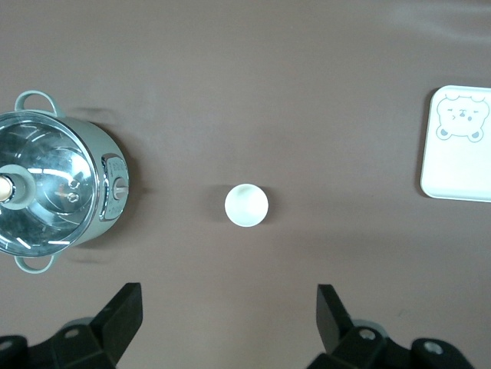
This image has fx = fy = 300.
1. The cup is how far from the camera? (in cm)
About 55.1cm.
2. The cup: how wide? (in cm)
About 7.7cm.
